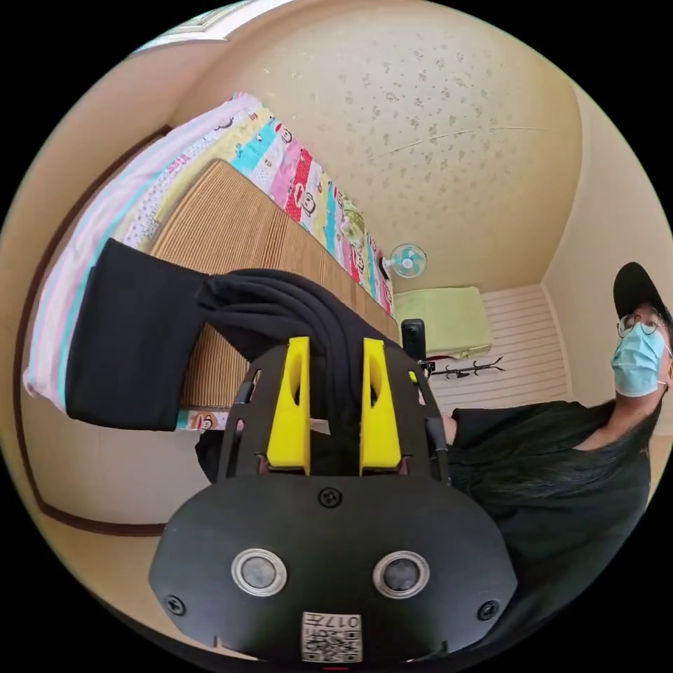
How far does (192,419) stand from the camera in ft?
1.072

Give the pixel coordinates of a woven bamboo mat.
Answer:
(238,231)

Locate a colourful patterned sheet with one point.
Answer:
[301,182]

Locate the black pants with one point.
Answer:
(147,336)

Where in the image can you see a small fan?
(408, 261)

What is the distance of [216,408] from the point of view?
0.381 metres

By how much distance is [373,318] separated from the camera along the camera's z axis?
139.5 centimetres
